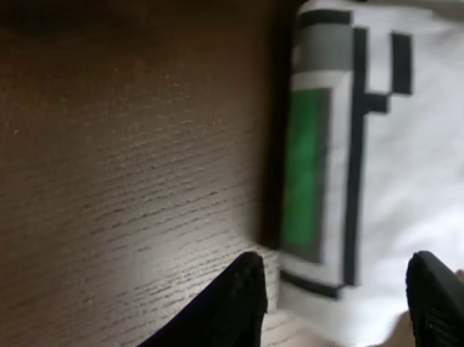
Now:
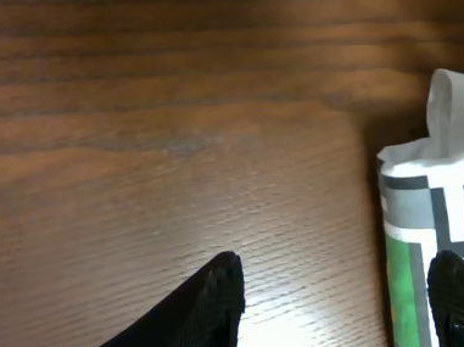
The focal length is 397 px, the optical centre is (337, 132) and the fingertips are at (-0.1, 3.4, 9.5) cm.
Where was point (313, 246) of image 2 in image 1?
[222, 148]
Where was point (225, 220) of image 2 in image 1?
[110, 119]
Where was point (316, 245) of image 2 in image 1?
[225, 146]
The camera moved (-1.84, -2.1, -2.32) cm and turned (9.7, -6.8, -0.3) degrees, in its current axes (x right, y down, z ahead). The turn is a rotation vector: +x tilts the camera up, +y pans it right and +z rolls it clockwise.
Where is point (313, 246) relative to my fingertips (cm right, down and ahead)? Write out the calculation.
Same point in image 1: (222, 148)
Lens distortion: small
Without the rotation = (222, 148) rotated by (-9.7, 6.8, 0.3) degrees = (270, 215)
Parallax in x = 270 − 313 = -43 px
Pixels from centre = 270 − 337 = -67 px
Depth = (focal length × move right − pixels from centre × move ahead) ÷ parallax = (397 × (-1.84) − (-67) × (-2.32)) ÷ (-43) = (-730.48 − 155.44) ÷ (-43) = -885.92 ÷ (-43) = 20.6 cm
Right of the camera = (x − centre x) × depth ÷ focal length = (313 − 337) × 20.6 ÷ 397 = -1.2 cm
Down from the camera = (y − centre y) × depth ÷ focal length = (246 − 132) × 20.6 ÷ 397 = 5.9 cm
From the fingertips = (right, down, depth) − fingertips = (-1.2, 5.9, 20.6) − (-0.1, 3.4, 9.5) = (-1.1, 2.5, 11.1) cm
Between the fingers? no
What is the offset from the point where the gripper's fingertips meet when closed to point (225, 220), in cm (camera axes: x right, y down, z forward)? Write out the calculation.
Same point in image 1: (110, 119)
Lens distortion: small
Without the rotation = (110, 119) rotated by (-9.7, 6.8, 0.3) degrees = (167, 184)
Parallax in x = 167 − 225 = -58 px
Pixels from centre = 167 − 337 = -170 px
Depth = (focal length × move right − pixels from centre × move ahead) ÷ parallax = (397 × (-1.84) − (-170) × (-2.32)) ÷ (-58) = (-730.48 − 394.4) ÷ (-58) = -1124.88 ÷ (-58) = 19.4 cm
Right of the camera = (x − centre x) × depth ÷ focal length = (225 − 337) × 19.4 ÷ 397 = -5.5 cm
Down from the camera = (y − centre y) × depth ÷ focal length = (220 − 132) × 19.4 ÷ 397 = 4.3 cm
From the fingertips = (right, down, depth) − fingertips = (-5.5, 4.3, 19.4) − (-0.1, 3.4, 9.5) = (-5.4, 0.9, 9.9) cm
Between the fingers? no
